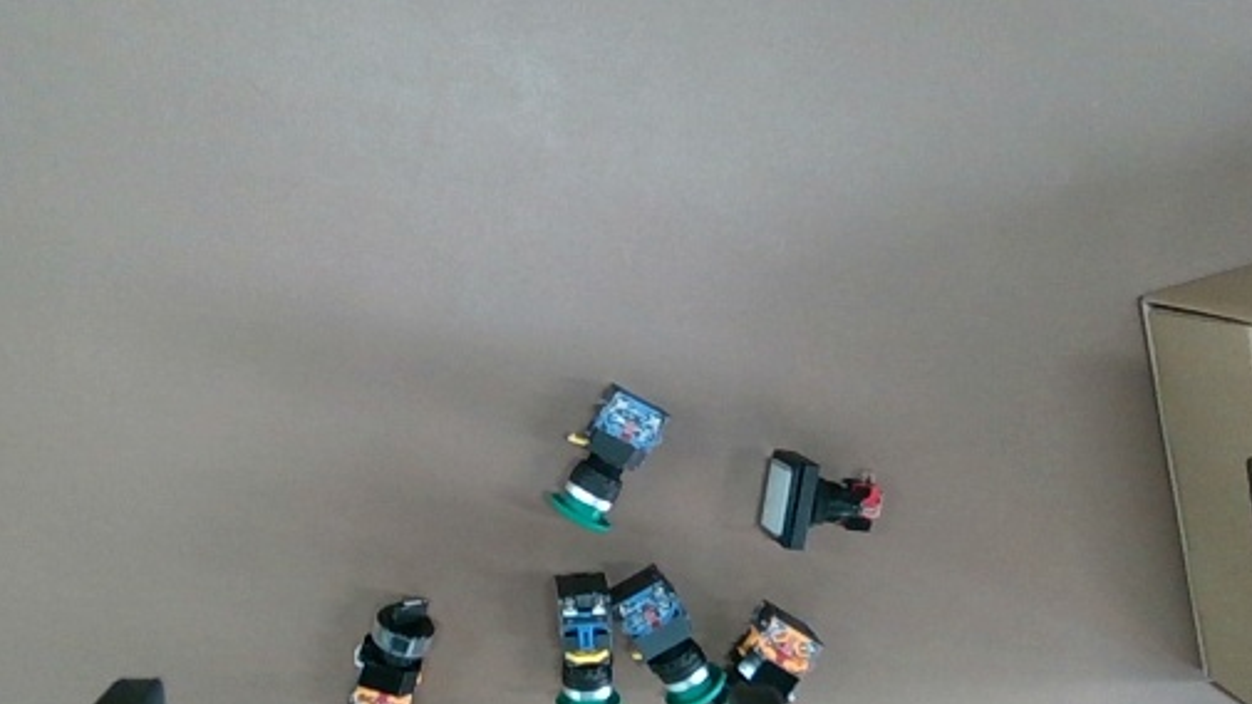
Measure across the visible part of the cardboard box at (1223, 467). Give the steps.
True span: about 23.8 cm
Opposite edges: (1223, 273), (1223, 690)
Span in pixels = 690 - 273 = 417 px
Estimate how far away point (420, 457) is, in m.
0.545
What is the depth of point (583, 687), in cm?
53.2
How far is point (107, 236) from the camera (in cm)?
52.9
